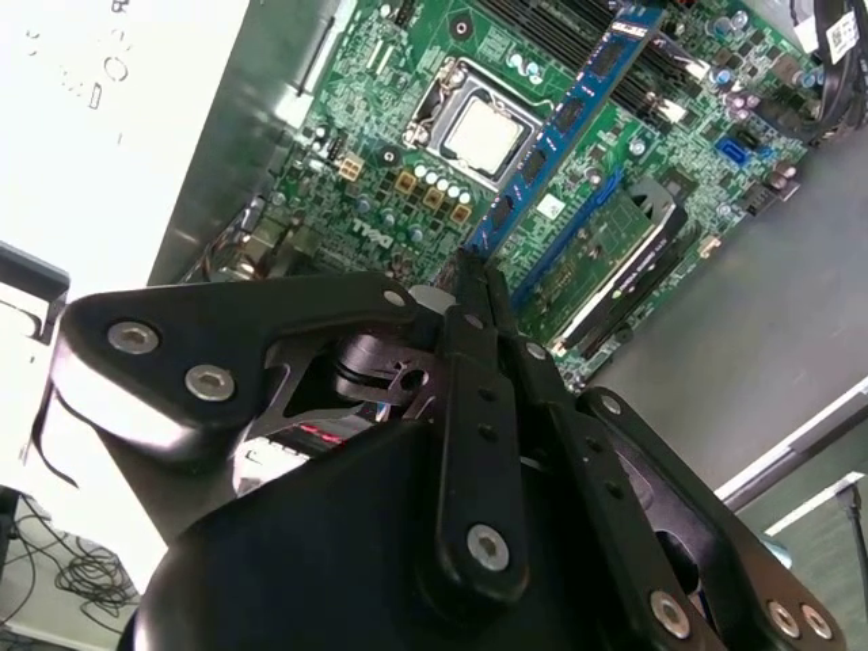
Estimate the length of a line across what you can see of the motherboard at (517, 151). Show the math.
Actual size ≈ 25.2 cm
Endpoints: (314, 88), (739, 220)
Apparent size = √((739 − 314)² + (220 − 88)²) = 445 px
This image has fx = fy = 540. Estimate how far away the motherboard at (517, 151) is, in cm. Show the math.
Distance from the camera = focal length × actual size ÷ apparent size = 540 × 25.2 ÷ 445 = 30.6 cm
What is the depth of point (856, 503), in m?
0.45
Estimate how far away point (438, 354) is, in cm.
11.4
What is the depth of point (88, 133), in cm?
15.8
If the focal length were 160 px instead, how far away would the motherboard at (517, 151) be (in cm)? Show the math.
Distance from the camera = focal length × actual size ÷ apparent size = 160 × 25.2 ÷ 445 = 9.1 cm
